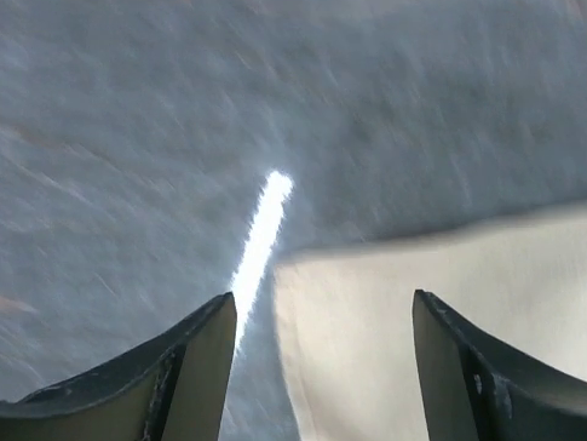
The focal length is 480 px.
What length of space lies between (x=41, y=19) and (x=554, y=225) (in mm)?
291

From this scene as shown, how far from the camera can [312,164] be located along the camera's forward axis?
253mm

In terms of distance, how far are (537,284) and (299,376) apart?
0.144 meters

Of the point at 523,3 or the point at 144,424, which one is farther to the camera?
the point at 523,3

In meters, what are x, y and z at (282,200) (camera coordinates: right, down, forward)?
(-0.005, -0.010, 0.258)

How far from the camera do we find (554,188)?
0.238 metres

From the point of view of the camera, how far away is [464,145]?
24.1cm

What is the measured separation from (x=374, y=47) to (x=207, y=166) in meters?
0.106

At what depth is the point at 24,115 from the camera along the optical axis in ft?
0.891

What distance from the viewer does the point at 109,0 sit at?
25.5 cm

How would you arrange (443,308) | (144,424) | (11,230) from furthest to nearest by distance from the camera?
(11,230), (443,308), (144,424)

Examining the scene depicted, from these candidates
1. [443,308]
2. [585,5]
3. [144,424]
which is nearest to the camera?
[144,424]

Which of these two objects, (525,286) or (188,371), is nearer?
(188,371)

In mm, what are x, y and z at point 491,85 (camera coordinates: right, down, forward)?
(100, -68, 234)

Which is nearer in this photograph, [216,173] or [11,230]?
[216,173]

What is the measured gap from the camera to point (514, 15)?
0.746 feet

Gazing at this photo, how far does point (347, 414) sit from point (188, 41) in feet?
0.739

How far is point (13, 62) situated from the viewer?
10.54 inches

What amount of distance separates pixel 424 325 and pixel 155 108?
189 millimetres

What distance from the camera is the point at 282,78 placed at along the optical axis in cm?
24.8

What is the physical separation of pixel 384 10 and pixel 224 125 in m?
0.099

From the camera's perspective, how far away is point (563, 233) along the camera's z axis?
240 millimetres

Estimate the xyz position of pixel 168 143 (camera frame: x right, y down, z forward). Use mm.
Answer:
(-66, -41, 262)
